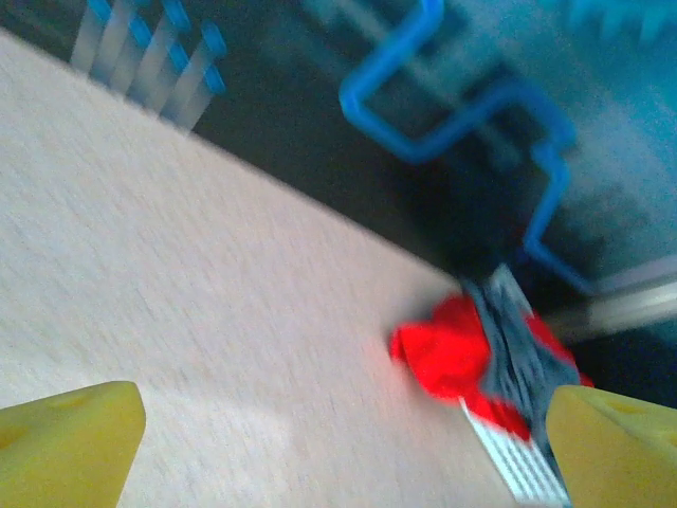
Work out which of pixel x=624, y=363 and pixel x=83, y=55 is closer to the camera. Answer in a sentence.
Of the two, pixel x=624, y=363 and pixel x=83, y=55, the one nearest the camera is pixel x=83, y=55.
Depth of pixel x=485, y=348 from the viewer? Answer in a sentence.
The depth of pixel x=485, y=348 is 51.6 cm.
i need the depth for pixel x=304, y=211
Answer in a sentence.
The camera is separated from pixel x=304, y=211 by 55.3 cm.
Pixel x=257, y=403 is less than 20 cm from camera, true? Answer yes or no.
No.
